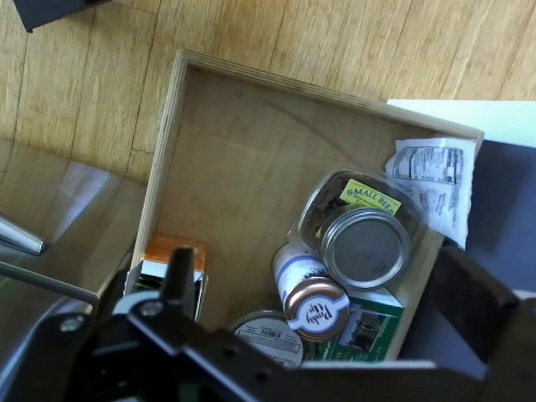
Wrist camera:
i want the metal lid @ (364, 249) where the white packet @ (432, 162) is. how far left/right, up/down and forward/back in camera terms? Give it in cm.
right 7.8 cm, up 9.0 cm and forward 1.9 cm
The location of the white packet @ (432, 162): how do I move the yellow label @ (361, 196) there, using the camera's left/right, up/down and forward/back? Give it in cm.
right 6.6 cm, up 3.4 cm and back 2.7 cm
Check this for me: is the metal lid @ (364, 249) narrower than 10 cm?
yes
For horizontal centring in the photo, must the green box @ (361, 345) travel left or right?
left
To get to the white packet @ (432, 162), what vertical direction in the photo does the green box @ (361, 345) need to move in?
up
